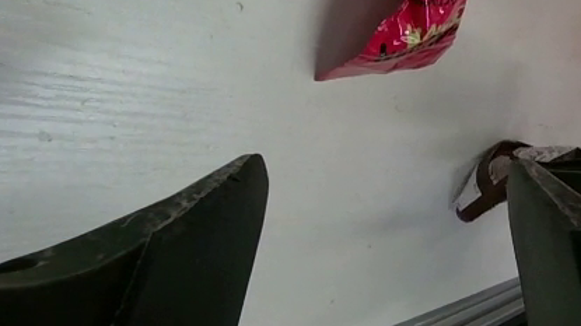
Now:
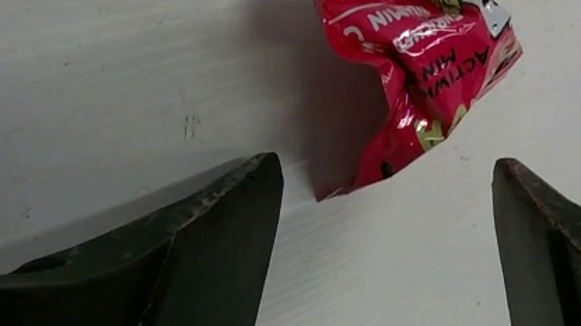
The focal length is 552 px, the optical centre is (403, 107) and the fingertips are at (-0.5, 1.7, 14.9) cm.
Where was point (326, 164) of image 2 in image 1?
[334, 49]
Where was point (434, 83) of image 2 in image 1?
out of view
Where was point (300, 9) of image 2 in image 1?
out of view
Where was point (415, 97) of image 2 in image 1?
[415, 5]
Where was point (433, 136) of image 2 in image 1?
[414, 37]
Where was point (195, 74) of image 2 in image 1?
out of view
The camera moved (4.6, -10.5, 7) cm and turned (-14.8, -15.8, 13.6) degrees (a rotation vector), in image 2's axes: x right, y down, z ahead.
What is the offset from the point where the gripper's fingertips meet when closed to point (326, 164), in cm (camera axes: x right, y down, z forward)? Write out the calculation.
Match in image 1: (334, 49)
Lens distortion: small
Without the rotation = (334, 49) rotated by (14.8, 15.8, -13.6) degrees = (457, -101)
Disparity in y = -101 − 164 = -265 px
Pixels from centre = -101 − 107 = -208 px
Depth = (focal length × move down − pixels from centre × move ahead) / disparity = (552 × (-10.5) − (-208) × 7) / (-265) = (-5796 − (-1456)) / (-265) = -4340 / (-265) = 16.4 cm
Right of the camera = (x − centre x) × depth / focal length = (326 − 403) × 16.4 / 552 = -2.3 cm
Down from the camera = (y − centre y) × depth / focal length = (164 − 107) × 16.4 / 552 = 1.7 cm
Offset = (right, down, depth) − fingertips = (-2.3, 1.7, 16.4) − (-0.5, 1.7, 14.9) = (-1.8, 0.0, 1.5) cm
Would the fingertips close on that exact spot? maybe
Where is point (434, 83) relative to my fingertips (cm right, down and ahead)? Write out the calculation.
Match in image 1: out of view, so can't triangulate
Depth by eye ≈ 13.4 cm
Right of the camera = (x − centre x) × depth / focal length = (434 − 403) × 13.4 / 552 = 0.8 cm
Down from the camera = (y − centre y) × depth / focal length = (83 − 107) × 13.4 / 552 = -0.6 cm
Offset = (right, down, depth) − fingertips = (0.8, -0.6, 13.4) − (-0.5, 1.7, 14.9) = (1.3, -2.3, -1.5) cm
Would the fingertips close on that exact spot? no
